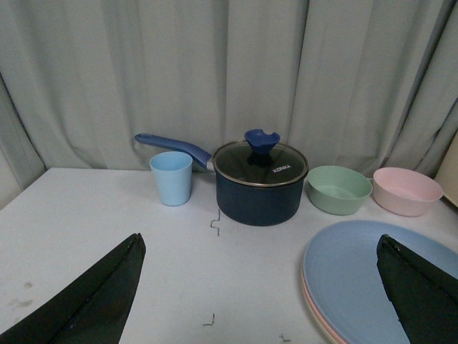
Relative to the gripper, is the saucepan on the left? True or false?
False
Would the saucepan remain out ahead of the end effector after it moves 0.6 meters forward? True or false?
False
